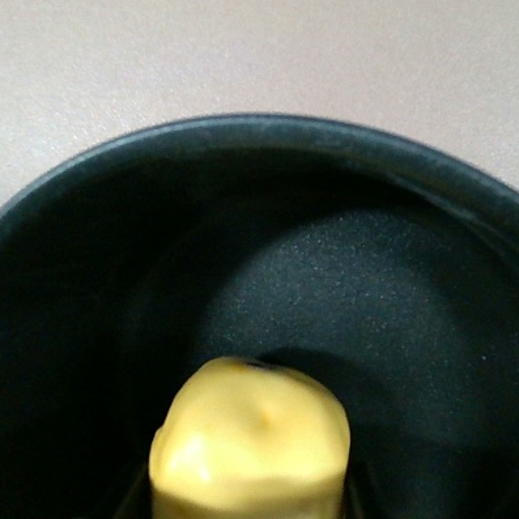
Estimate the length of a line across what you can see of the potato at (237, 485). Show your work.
True size ≈ 5.5 cm
Opposite edges: (150, 485), (343, 485)
Size in the image = 343 - 150 = 193 px
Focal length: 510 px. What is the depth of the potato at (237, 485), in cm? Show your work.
Distance from the camera = focal length * true size / size in the image = 510 * 5.5 / 193 = 14.5 cm
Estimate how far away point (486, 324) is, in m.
0.16
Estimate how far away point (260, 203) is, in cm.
17.0
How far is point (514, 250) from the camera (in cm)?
15.4
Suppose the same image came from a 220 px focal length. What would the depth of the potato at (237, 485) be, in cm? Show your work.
Distance from the camera = focal length * true size / size in the image = 220 * 5.5 / 193 = 6.3 cm
